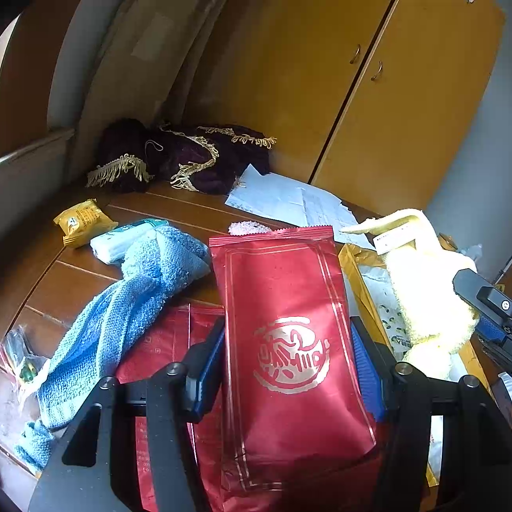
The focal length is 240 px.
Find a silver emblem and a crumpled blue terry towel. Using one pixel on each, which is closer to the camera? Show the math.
Silver emblem: at (292, 373), depth ~ 9.2 cm
Crumpled blue terry towel: at (115, 311), depth ~ 12.3 cm
Comparison: 9.2 < 12.3
Closer: silver emblem
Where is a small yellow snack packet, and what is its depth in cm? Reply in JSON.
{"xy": [82, 223], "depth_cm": 17.7}
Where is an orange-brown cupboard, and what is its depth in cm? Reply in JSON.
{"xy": [340, 99], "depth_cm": 52.5}
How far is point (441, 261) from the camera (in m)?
0.137
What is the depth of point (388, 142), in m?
0.593
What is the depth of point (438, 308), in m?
0.124
